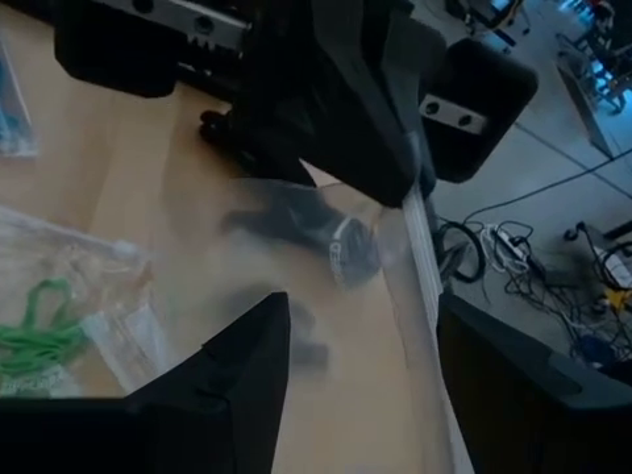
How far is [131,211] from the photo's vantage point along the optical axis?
0.342 m

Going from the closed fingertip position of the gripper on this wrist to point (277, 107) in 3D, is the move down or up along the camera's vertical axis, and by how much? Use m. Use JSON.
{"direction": "up", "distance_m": 0.065}

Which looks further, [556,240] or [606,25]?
[606,25]

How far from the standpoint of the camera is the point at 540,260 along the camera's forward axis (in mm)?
2266

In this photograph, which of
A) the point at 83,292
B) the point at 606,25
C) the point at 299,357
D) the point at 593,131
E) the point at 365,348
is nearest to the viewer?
the point at 83,292

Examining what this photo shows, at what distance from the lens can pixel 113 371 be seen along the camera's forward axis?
277mm

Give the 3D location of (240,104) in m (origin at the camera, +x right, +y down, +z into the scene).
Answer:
(-0.028, -0.049, 0.159)

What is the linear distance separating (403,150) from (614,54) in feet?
18.102

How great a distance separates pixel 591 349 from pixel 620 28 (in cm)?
392.2

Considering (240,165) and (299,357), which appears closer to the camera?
(299,357)

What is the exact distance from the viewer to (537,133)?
10.481ft

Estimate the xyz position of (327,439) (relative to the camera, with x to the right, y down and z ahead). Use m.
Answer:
(0.009, 0.162, 0.342)

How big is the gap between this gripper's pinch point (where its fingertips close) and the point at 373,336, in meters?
0.325

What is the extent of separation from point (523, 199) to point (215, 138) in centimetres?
246.6

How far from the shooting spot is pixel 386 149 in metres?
0.118

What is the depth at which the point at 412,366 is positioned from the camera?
431mm

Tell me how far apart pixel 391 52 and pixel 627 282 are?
2533 mm

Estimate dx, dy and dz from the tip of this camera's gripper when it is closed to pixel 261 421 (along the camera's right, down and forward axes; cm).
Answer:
(-2.1, 1.4, -3.2)

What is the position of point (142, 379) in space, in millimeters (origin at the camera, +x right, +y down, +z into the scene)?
(-115, 95, 283)

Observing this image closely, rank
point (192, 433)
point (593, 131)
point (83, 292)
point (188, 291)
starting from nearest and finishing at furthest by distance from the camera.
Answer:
point (192, 433)
point (83, 292)
point (188, 291)
point (593, 131)

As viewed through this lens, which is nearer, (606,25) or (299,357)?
(299,357)

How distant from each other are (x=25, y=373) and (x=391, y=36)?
0.266 meters

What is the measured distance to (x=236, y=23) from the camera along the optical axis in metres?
0.149

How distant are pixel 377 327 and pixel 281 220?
143 mm

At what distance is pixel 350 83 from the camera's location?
0.130m

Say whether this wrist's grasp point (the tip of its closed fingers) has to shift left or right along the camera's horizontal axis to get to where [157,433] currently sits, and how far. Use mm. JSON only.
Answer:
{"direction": "left", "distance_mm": 26}

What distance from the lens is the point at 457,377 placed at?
89 millimetres
